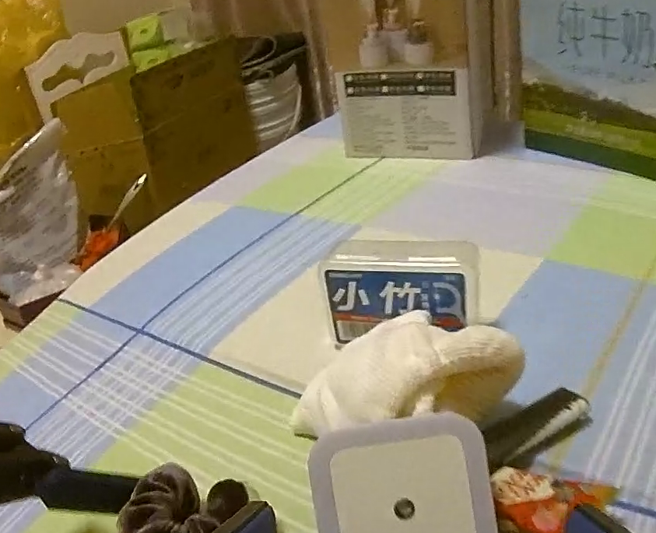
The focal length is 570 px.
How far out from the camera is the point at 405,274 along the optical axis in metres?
0.30

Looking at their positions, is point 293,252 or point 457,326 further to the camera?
point 293,252

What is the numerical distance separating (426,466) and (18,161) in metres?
1.10

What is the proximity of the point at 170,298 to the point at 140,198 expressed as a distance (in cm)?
82.1

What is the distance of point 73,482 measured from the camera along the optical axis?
0.689 ft

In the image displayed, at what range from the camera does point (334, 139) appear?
662 mm

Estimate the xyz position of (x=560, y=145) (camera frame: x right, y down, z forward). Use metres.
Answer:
(0.217, -0.122, 0.524)

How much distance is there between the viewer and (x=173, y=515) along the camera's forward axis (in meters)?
0.22

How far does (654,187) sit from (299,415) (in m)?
0.37

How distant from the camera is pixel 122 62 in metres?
1.47

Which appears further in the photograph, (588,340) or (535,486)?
(588,340)

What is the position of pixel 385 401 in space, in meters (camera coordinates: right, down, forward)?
(0.023, 0.054, 0.231)

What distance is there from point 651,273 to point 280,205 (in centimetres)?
31.9

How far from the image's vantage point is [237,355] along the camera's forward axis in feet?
1.16

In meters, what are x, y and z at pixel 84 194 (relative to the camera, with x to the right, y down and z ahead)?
(-0.546, -0.178, 1.228)

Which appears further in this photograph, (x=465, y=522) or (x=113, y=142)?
(x=113, y=142)

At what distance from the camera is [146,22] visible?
1346 mm

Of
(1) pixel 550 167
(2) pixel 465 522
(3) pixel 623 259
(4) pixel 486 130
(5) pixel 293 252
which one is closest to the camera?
(2) pixel 465 522

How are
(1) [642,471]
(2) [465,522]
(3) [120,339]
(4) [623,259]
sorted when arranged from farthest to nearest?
(3) [120,339] → (4) [623,259] → (1) [642,471] → (2) [465,522]

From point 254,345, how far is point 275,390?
48 millimetres

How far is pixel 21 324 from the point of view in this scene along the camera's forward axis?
39.54 inches

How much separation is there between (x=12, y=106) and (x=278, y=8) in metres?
0.82

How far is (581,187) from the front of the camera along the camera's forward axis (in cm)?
46.7
